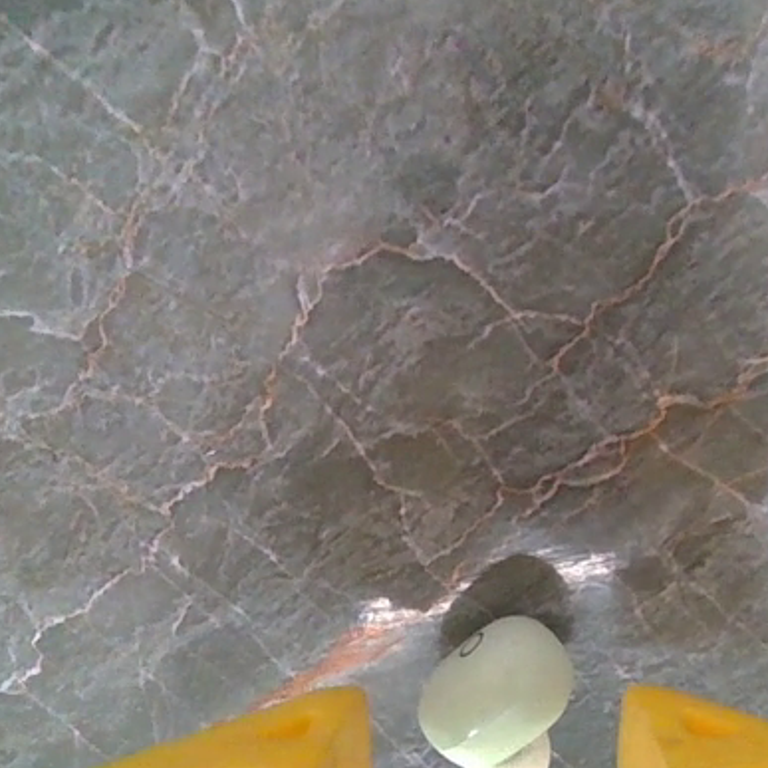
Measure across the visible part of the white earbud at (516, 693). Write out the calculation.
Physical size ≈ 2.1 cm
Edges: (455, 763), (561, 643)
Size in pixels = √((561 - 455)² + (763 - 643)²) = 160 px
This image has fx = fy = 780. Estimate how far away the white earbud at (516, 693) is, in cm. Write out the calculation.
Distance = focal length · physical size / size in pixels = 780 · 2.1 / 160 = 10.2 cm
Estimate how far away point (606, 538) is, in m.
0.10
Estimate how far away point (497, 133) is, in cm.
8.2
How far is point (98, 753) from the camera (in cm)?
12.3
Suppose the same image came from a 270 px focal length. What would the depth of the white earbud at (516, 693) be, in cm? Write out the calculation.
Distance = focal length · physical size / size in pixels = 270 · 2.1 / 160 = 3.5 cm
